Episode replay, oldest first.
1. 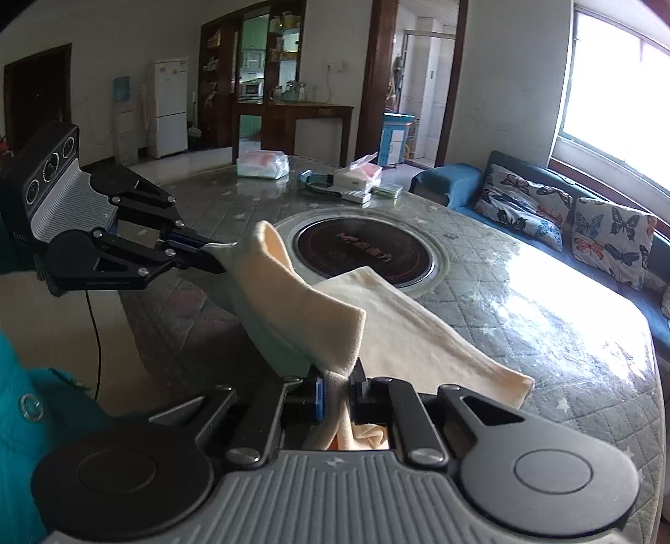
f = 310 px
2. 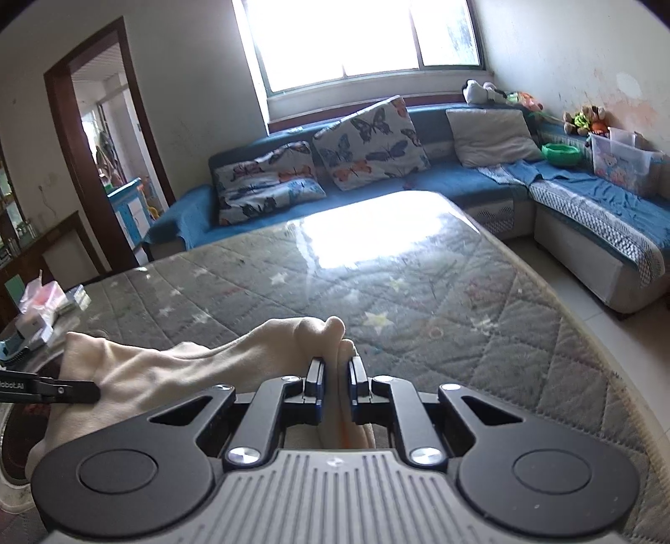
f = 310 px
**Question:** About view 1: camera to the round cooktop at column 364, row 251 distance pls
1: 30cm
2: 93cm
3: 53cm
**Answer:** 3

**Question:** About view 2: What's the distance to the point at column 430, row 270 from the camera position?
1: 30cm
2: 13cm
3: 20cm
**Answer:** 1

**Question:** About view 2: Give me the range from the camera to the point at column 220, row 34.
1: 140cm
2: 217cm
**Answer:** 1

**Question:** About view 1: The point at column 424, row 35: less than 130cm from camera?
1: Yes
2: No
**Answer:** 2

